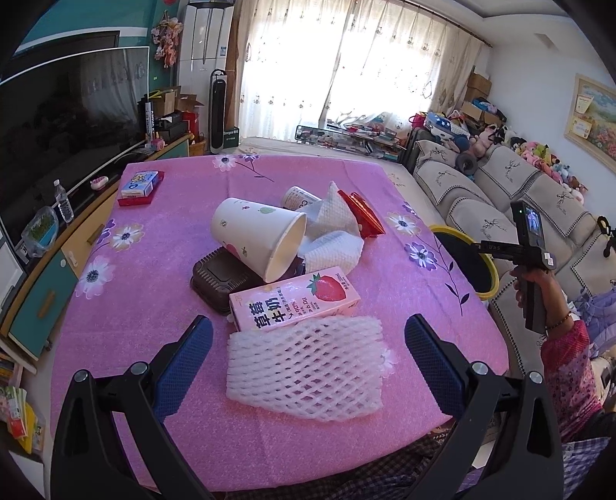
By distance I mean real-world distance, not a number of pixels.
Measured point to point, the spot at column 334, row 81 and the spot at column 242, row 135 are 4.3 feet apart.
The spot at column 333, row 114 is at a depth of 8.2 feet.
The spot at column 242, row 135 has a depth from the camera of 8.5 feet.
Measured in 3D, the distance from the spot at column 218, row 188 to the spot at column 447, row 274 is 1.4 feet.
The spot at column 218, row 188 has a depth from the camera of 1.3 feet.
